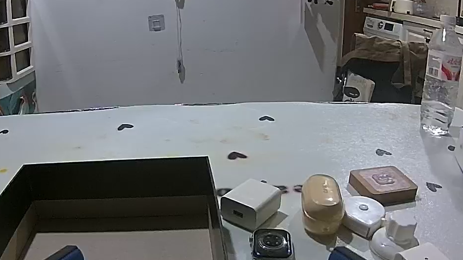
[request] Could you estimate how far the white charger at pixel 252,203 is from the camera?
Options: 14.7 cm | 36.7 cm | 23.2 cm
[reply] 36.7 cm
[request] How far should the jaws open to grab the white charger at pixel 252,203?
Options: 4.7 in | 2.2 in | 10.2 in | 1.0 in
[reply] 2.2 in
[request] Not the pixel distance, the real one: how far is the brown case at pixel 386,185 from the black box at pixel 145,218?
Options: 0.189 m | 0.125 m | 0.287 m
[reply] 0.287 m
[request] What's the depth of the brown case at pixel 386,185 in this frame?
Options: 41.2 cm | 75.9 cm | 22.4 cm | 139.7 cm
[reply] 41.2 cm
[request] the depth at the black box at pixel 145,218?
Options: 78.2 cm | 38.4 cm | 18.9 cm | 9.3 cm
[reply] 38.4 cm
